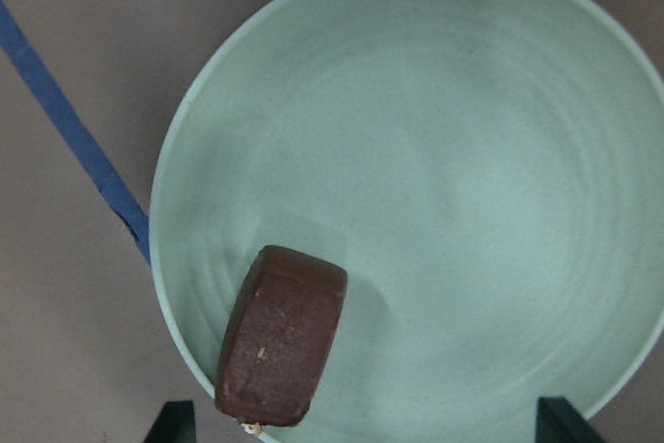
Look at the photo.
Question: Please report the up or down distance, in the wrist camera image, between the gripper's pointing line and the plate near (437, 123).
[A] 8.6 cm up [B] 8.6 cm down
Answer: A

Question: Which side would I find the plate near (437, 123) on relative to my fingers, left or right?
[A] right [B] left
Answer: A

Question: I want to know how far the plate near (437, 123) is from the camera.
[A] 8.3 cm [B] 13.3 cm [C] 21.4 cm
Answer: C

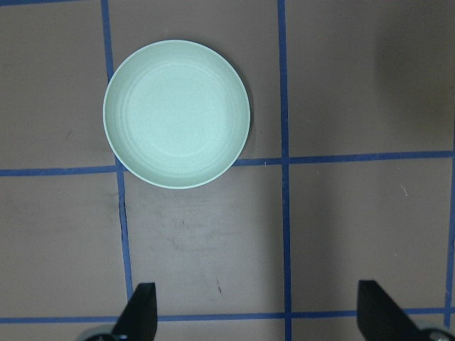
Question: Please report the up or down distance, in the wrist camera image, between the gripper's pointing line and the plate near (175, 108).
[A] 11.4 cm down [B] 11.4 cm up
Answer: B

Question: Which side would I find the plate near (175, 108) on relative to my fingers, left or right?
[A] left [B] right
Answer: A

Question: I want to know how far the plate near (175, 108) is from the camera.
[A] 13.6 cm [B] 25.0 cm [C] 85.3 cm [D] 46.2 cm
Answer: D

